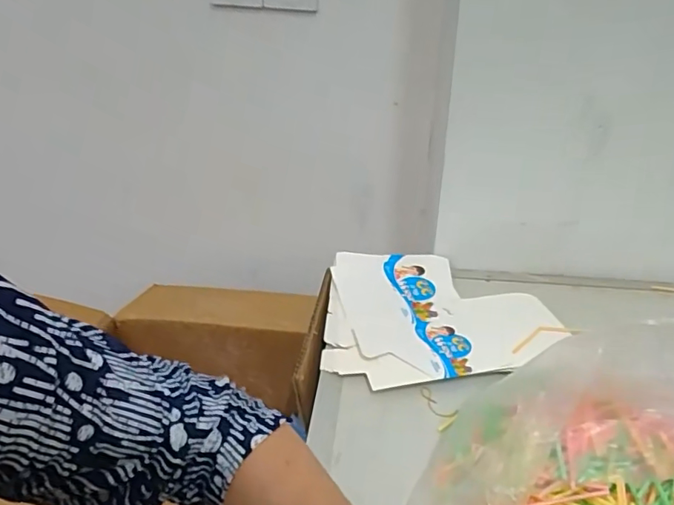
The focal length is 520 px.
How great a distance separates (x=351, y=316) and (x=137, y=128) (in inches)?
26.43

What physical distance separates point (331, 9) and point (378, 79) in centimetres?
14.4

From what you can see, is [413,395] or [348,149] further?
[348,149]

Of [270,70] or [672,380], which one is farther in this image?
[270,70]

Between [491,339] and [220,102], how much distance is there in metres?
0.704

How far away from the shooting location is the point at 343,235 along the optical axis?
1.073 metres

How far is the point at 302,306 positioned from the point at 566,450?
535 millimetres

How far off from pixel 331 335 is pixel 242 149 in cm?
57.5

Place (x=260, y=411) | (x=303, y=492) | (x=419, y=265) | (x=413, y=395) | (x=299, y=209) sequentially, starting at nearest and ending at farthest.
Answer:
(x=303, y=492), (x=260, y=411), (x=413, y=395), (x=419, y=265), (x=299, y=209)

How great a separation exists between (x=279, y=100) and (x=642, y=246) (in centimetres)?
69.8

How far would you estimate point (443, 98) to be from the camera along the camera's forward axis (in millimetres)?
853

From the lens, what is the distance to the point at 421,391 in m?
0.541

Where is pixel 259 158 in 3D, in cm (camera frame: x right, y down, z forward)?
(-15.7, -19.4, 107.2)

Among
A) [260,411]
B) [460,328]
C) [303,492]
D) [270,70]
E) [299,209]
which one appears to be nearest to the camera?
[303,492]

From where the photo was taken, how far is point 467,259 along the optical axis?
87.5 cm

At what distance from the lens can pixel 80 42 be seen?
3.286 ft

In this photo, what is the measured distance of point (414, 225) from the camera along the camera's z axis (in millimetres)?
947

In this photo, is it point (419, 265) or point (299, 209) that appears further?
point (299, 209)

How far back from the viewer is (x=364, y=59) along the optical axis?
0.896 m

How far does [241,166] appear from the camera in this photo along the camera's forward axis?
1086 millimetres

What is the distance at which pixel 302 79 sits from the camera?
97.3 cm

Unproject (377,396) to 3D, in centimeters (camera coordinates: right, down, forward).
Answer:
(4.3, 15.2, 54.3)

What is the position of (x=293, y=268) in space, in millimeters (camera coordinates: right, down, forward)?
(-91, 34, 1112)
